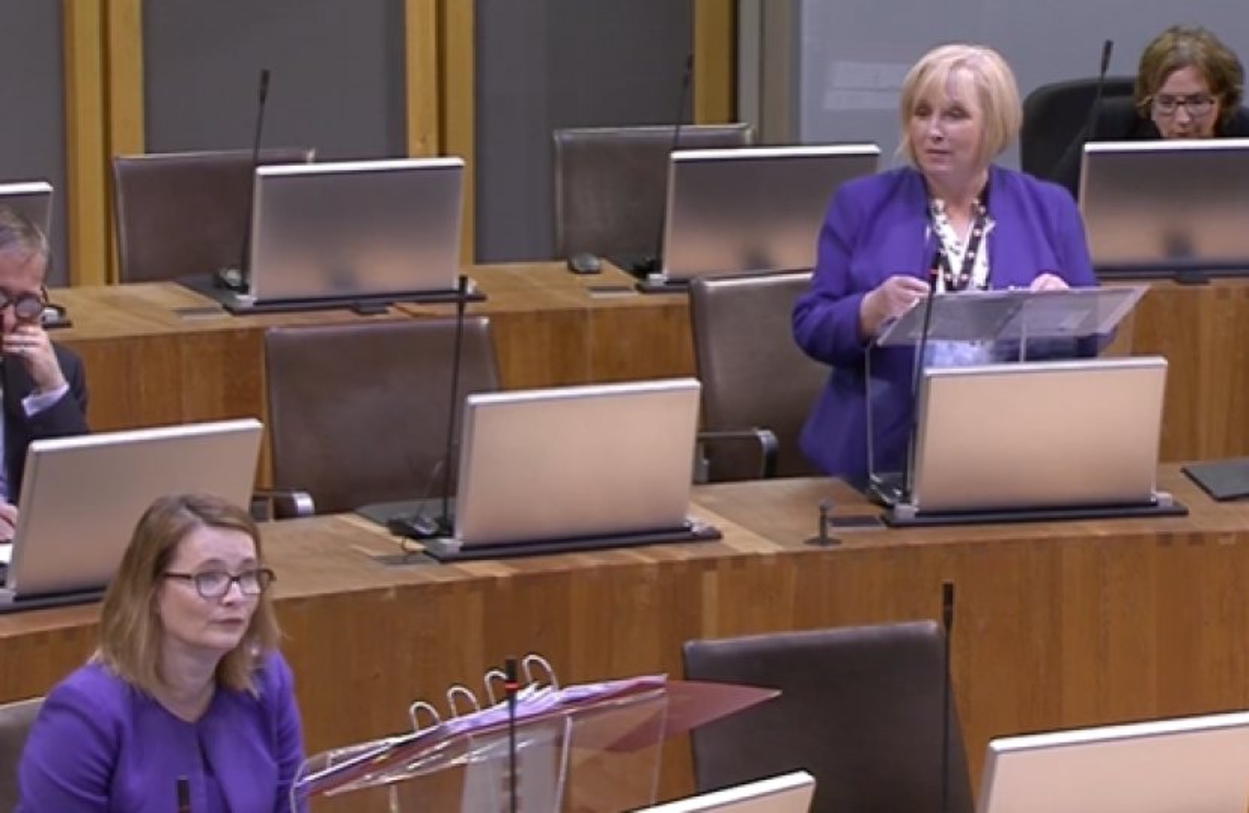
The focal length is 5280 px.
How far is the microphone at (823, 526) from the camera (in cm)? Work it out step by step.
Edges: (823, 500), (823, 546)
Actual size parallel to the image plane: about 6.7 cm
Apparent size = 546 - 500 = 46 px
Distance = focal length * actual size / apparent size = 5280 * 6.7 / 46 = 769.0 cm
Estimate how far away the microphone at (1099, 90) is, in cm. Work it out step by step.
Edges: (1110, 38), (1088, 140)
Actual size parallel to the image plane: about 23.9 cm
Apparent size = sqrt((1110 - 1088)^2 + (140 - 38)^2) = 104 px
Distance = focal length * actual size / apparent size = 5280 * 23.9 / 104 = 1213.4 cm
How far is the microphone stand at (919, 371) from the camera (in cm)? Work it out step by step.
Edges: (931, 272), (904, 505)
Actual size parallel to the image plane: about 35.6 cm
Apparent size = sqrt((931 - 904)^2 + (505 - 272)^2) = 235 px
Distance = focal length * actual size / apparent size = 5280 * 35.6 / 235 = 799.9 cm
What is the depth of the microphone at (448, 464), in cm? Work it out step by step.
Edges: (463, 273), (443, 534)
Actual size parallel to the image plane: about 38.0 cm
Apparent size = sqrt((463 - 443)^2 + (534 - 273)^2) = 262 px
Distance = focal length * actual size / apparent size = 5280 * 38.0 / 262 = 765.8 cm
